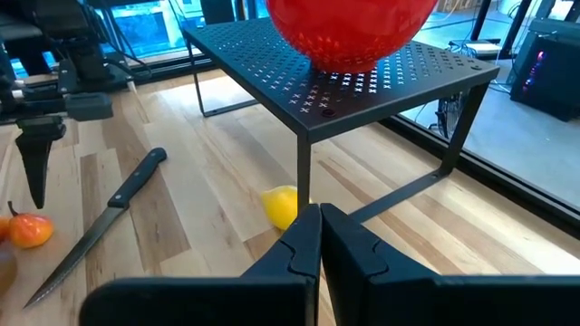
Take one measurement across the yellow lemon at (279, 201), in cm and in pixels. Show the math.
Physical size ~ 4.1 cm
Opposite edges: (279, 186), (279, 228)
Size in pixels = 228 - 186 = 42 px
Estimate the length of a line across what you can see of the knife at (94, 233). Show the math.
Physical size ~ 19.9 cm
Opposite edges: (43, 298), (162, 149)
Size in pixels = sqrt((162 - 43)**2 + (298 - 149)**2) = 191 px
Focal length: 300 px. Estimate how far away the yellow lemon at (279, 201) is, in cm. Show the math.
Distance = focal length * physical size / size in pixels = 300 * 4.1 / 42 = 29.3 cm
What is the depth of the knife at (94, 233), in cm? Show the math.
Distance = focal length * physical size / size in pixels = 300 * 19.9 / 191 = 31.3 cm
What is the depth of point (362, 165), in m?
0.381
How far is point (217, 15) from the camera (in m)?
3.143
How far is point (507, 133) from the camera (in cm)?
197.2
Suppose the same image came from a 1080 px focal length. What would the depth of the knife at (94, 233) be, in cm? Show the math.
Distance = focal length * physical size / size in pixels = 1080 * 19.9 / 191 = 112.5 cm
